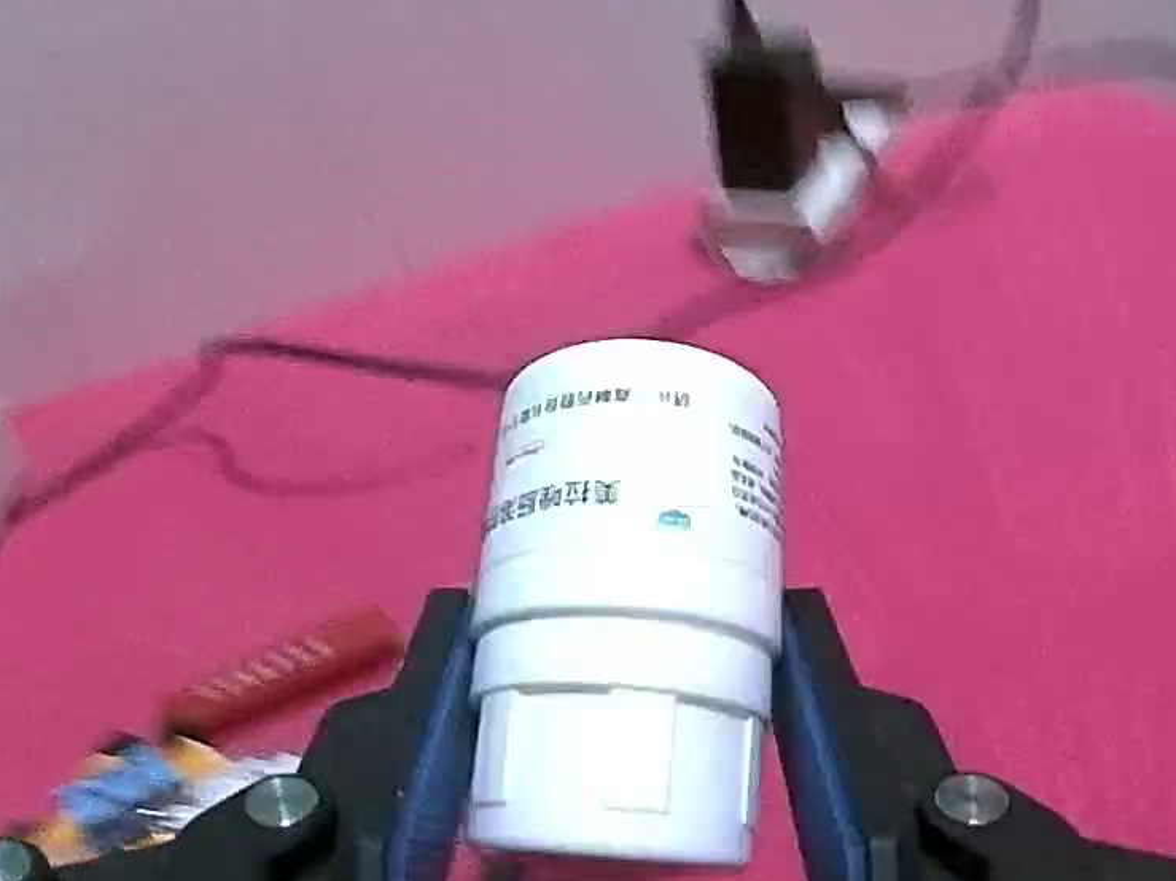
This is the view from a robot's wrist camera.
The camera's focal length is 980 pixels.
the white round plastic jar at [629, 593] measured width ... 34 millimetres
